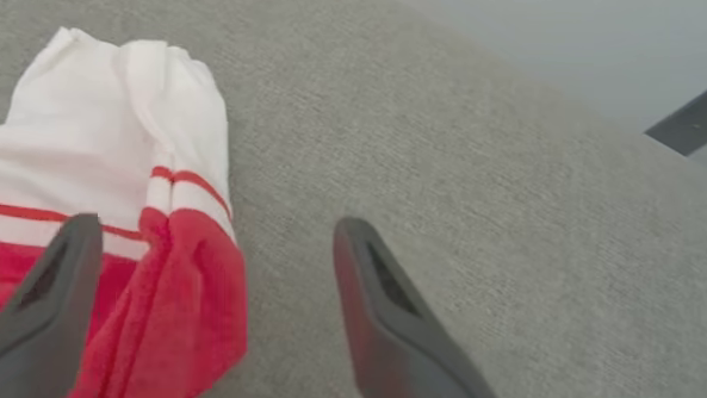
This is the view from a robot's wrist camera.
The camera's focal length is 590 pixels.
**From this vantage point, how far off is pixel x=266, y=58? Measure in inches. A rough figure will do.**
11 inches

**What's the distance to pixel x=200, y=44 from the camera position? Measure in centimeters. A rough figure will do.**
26 centimeters

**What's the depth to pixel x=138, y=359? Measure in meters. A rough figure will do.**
0.16 meters

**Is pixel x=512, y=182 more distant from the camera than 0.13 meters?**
yes

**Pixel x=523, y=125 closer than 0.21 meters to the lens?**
no

